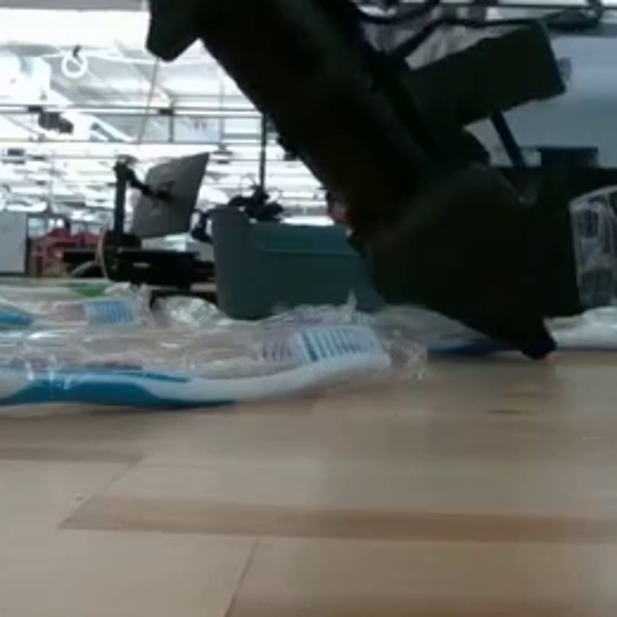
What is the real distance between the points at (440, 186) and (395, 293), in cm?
3.8
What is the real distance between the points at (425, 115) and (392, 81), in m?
0.02
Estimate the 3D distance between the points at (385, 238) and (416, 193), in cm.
1.8
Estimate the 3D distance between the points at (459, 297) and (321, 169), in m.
0.08
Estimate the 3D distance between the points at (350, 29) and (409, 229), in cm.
10.4
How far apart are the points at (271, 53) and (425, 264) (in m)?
0.11
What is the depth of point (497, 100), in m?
0.31
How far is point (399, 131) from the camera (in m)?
0.31
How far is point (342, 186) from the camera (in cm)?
32.1
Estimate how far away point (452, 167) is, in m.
0.25
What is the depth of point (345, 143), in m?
0.31
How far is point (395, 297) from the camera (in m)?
0.25
